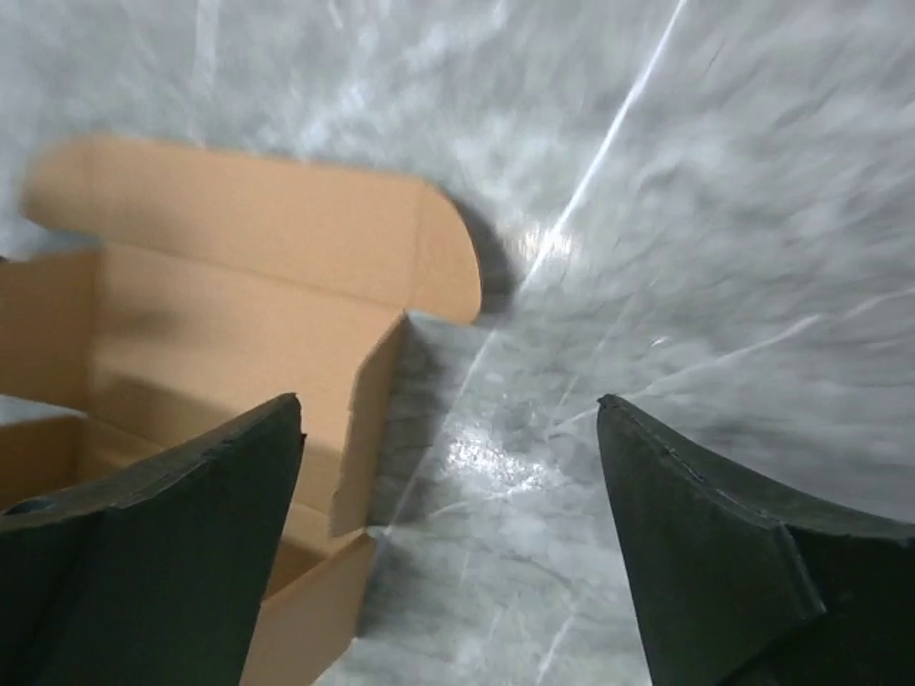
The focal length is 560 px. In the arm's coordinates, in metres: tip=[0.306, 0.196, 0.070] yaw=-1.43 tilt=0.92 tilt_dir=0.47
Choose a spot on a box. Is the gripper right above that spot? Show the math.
Box: pixel (246, 279)
Spot straight below the gripper: (519, 388)
Gap right in the picture ≈ -0.124 m
Gap up in the picture ≈ 0.043 m
Picture right, in the arm's axes = (cos(yaw), sin(yaw)) = (cos(-1.43), sin(-1.43)) = (0.140, -0.990)
Picture up, in the arm's axes = (-sin(yaw), cos(yaw)) = (0.990, 0.140)
Move = gap right × picture right + gap up × picture up = -0.124 × (0.140, -0.990) + 0.043 × (0.990, 0.140) = (0.025, 0.129) m
Target = tip + move = (0.306, 0.196) + (0.025, 0.129) = (0.331, 0.325) m
Distance to move = √(0.025² + 0.129²) = 0.131 m
Lined up (within 0.02 m)? 0.131 ≥ 0.02, so no
